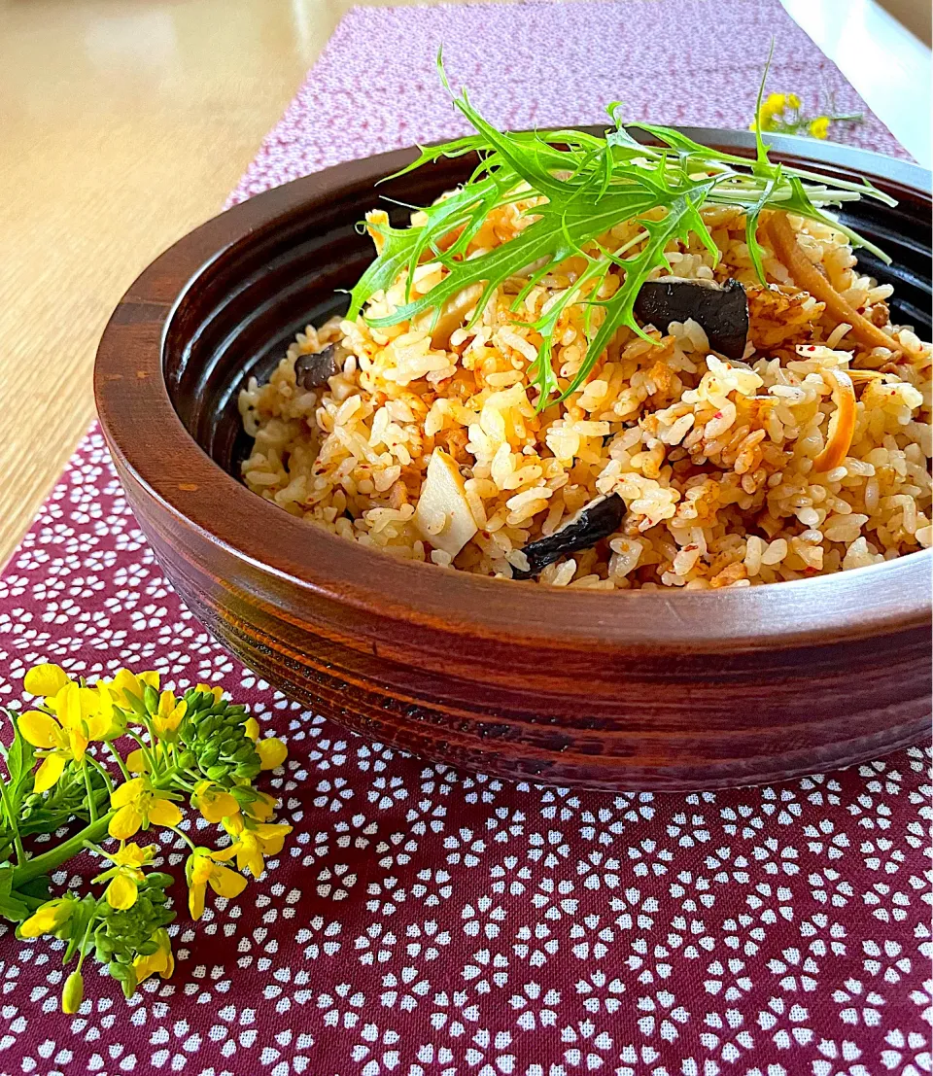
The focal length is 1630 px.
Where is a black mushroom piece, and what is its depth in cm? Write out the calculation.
Position in the image: (574, 535)
Opposite edges: (512, 574), (624, 503)
Apparent size = sqrt((624 - 512)**2 + (574 - 503)**2) = 133 px
True size ~ 2.8 cm
Depth = focal length * true size / apparent size = 1630 * 2.8 / 133 = 34.3 cm
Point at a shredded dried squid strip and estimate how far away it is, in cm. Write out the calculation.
Position in the image: (822, 284)
Opposite edges: (766, 224), (889, 350)
Apparent size = sqrt((889 - 766)**2 + (350 - 224)**2) = 176 px
True size ~ 4.0 cm
Depth = focal length * true size / apparent size = 1630 * 4.0 / 176 = 37.0 cm
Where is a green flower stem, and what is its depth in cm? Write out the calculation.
Position in the image: (76, 843)
Opposite edges: (13, 884), (177, 774)
Apparent size = sqrt((177 - 13)**2 + (884 - 774)**2) = 197 px
True size ~ 3.8 cm
Depth = focal length * true size / apparent size = 1630 * 3.8 / 197 = 31.4 cm
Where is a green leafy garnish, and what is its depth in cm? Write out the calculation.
Position in the image: (584, 218)
Opposite edges: (361, 278), (881, 191)
Apparent size = sqrt((881 - 361)**2 + (278 - 191)**2) = 527 px
True size ~ 11.6 cm
Depth = focal length * true size / apparent size = 1630 * 11.6 / 527 = 35.9 cm
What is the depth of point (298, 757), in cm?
34.3
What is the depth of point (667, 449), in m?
0.344
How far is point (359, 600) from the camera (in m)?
0.286
